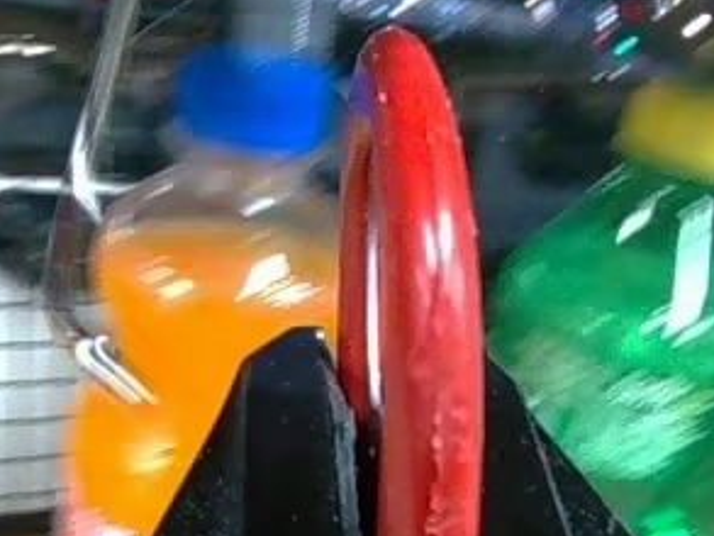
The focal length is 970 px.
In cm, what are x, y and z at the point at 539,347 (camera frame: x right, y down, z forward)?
(5.0, 2.2, 27.1)

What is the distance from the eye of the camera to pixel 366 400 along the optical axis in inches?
2.97

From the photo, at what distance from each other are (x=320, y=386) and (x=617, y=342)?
0.189 m

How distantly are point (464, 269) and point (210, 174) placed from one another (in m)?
0.139

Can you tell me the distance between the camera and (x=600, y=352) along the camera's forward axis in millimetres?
257

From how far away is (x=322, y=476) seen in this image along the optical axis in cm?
6.9

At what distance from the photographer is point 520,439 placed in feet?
0.249

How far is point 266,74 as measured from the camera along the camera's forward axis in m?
0.188

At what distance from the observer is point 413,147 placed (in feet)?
0.205

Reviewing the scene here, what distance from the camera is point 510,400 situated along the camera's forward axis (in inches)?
3.14

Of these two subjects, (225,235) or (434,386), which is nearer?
(434,386)

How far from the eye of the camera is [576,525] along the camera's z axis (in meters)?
0.070

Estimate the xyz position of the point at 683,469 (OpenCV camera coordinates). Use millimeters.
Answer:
(88, 54, 267)

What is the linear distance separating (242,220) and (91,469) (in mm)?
80

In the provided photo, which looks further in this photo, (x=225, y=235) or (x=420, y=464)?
(x=225, y=235)

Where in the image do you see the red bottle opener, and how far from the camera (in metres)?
[425, 264], 0.060 metres

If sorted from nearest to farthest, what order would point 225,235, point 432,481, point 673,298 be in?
point 432,481 < point 225,235 < point 673,298

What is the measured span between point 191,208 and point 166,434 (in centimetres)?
5.3
